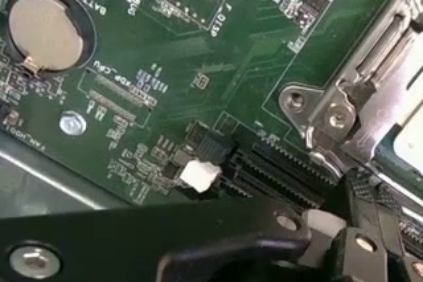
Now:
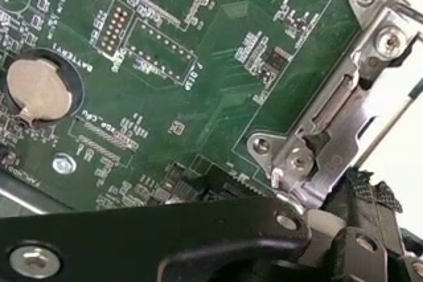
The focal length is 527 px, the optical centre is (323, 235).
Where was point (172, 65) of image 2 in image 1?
[197, 6]
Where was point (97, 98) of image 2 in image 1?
[110, 46]
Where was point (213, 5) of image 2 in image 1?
out of view
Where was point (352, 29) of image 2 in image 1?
out of view
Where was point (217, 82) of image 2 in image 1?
[247, 27]
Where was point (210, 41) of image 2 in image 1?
out of view
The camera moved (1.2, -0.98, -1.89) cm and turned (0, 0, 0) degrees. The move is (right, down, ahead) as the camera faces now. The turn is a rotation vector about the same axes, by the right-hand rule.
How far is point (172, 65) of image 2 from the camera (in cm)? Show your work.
In image 1: (197, 6)
Lens distortion: small
Corrected for the turn = (197, 6) rotated by (0, 0, 0) degrees = (197, 6)
Disparity in y = 6 - 65 = -59 px
Pixels from centre = 6 - 235 = -229 px
Depth = (focal length × move down - pixels from centre × move ahead) / disparity = (527 × (-0.98) - (-229) × (-1.89)) / (-59) = (-516.46 - 432.81) / (-59) = -949.27 / (-59) = 16.1 cm
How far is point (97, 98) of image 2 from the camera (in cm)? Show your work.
In image 1: (110, 46)
Lens distortion: small
Corrected for the turn = (110, 46) rotated by (0, 0, 0) degrees = (110, 46)
Disparity in y = 46 - 98 = -52 px
Pixels from centre = 46 - 235 = -189 px
Depth = (focal length × move down - pixels from centre × move ahead) / disparity = (527 × (-0.98) - (-189) × (-1.89)) / (-52) = (-516.46 - 357.21) / (-52) = -873.67 / (-52) = 16.8 cm
